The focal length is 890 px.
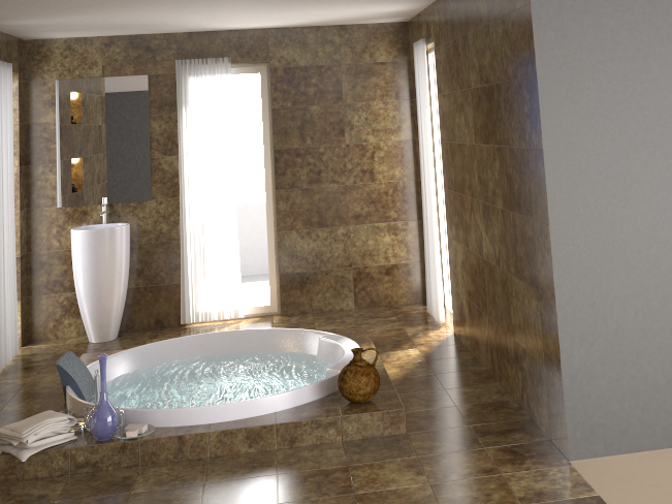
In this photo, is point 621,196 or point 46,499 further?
point 46,499

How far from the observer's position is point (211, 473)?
4758mm

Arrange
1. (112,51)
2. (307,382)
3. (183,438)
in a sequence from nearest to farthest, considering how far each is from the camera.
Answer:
(183,438) → (307,382) → (112,51)

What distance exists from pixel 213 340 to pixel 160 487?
2.16 metres

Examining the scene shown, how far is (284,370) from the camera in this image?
6.15 metres

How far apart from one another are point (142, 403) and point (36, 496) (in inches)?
41.8

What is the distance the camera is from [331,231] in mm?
8107

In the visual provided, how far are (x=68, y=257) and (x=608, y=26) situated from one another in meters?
5.29

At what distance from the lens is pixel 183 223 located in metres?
7.96

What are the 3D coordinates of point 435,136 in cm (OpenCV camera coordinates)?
(86, -98, 783)

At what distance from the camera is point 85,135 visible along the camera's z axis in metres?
7.83

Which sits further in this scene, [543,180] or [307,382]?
[307,382]

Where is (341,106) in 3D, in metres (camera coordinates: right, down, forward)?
(0.04, -1.26, 7.96)

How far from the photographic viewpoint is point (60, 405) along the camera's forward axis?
5658 mm

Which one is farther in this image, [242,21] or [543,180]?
[242,21]

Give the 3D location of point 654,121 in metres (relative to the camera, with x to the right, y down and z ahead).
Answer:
(1.57, -0.61, 4.30)

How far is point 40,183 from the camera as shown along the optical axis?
25.8 ft

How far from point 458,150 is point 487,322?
1.17 metres

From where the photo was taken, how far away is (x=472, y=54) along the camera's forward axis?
5.52 metres

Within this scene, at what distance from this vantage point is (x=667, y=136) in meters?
4.32

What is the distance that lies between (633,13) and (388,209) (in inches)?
161

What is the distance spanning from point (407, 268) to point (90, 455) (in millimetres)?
3836

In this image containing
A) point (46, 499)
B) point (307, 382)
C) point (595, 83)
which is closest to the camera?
point (595, 83)
